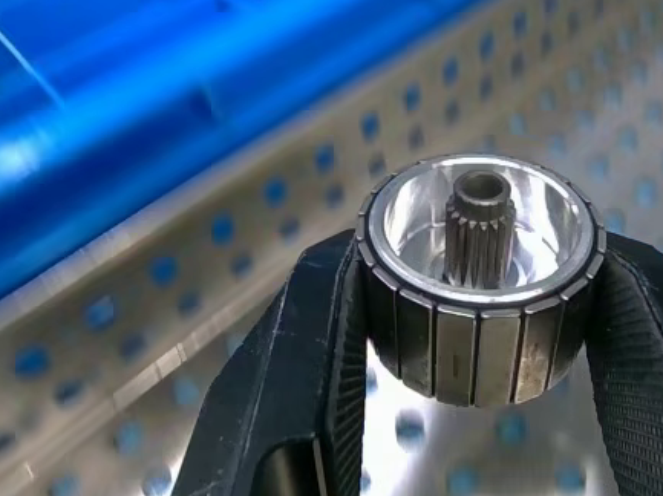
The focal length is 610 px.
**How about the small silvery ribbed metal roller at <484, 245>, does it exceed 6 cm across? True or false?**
False

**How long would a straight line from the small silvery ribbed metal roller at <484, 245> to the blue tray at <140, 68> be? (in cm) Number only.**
8.6

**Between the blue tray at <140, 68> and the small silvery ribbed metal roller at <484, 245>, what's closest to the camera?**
small silvery ribbed metal roller

